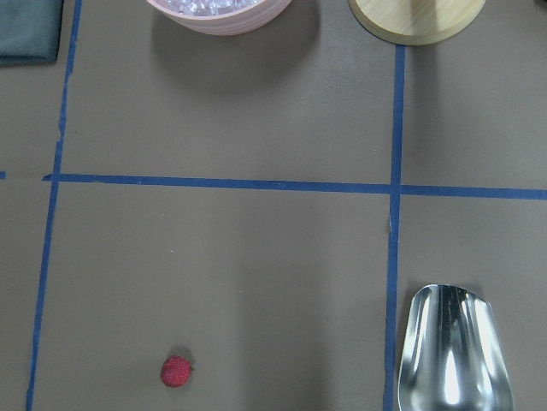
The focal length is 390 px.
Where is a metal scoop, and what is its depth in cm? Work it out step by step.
Pixel: (453, 366)
Endpoints: (403, 348), (499, 348)
Apparent span = 499 − 403 = 96 px
Actual span ≈ 8.6 cm
Distance from the camera = focal length × actual span / apparent span = 390 × 8.6 / 96 = 34.9 cm
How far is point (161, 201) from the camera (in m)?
0.455
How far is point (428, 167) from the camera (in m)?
0.408
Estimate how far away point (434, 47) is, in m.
0.420
